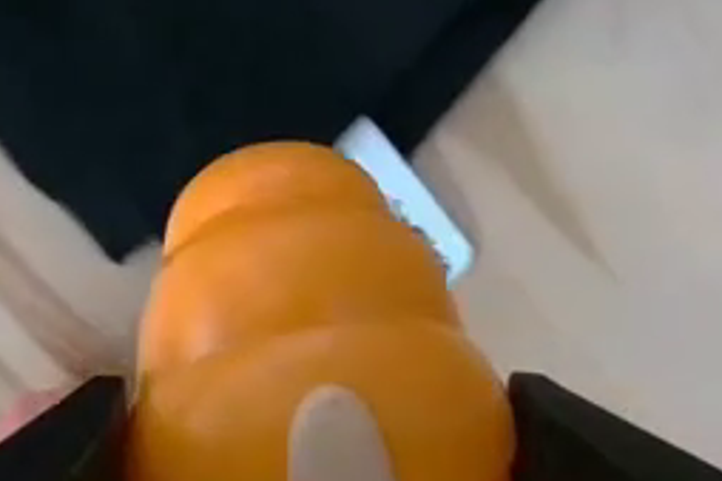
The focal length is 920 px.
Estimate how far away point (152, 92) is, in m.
0.201
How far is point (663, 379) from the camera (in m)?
0.212
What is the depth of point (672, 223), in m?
0.209
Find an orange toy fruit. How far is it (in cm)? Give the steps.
Pixel: (319, 442)
Edges: (132, 446), (510, 463)
Apparent size = sqrt((510 - 132)^2 + (463 - 446)^2) = 378 px
True size ≈ 3.8 cm
Depth = focal length * true size / apparent size = 920 * 3.8 / 378 = 9.2 cm
